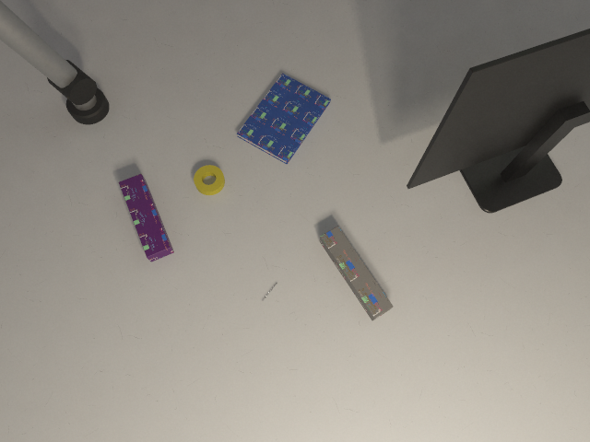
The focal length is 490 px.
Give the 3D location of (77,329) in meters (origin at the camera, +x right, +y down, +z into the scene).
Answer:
(-0.439, 0.220, 1.016)

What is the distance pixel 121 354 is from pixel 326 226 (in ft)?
1.640

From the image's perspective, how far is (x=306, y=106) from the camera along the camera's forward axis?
1187 millimetres

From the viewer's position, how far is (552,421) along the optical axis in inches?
37.68

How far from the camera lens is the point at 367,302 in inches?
39.35

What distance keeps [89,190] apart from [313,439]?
720 millimetres

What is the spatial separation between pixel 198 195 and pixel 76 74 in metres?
0.359

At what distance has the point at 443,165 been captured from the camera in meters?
0.923

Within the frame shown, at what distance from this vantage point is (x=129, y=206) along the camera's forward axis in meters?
1.068

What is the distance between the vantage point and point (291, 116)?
1.177 meters

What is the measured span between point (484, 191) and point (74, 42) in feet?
3.516

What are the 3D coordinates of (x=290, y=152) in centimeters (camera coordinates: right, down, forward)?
(-0.9, -16.0, 114.4)

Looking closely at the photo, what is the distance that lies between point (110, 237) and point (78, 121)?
0.298m

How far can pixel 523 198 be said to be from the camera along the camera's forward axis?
111.2 centimetres

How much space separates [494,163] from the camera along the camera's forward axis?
1.143m

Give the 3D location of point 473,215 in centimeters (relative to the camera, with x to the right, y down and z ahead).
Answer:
(40.9, -1.2, 110.7)

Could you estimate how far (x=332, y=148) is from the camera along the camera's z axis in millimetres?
1163

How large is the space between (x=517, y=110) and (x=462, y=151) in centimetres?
11.9
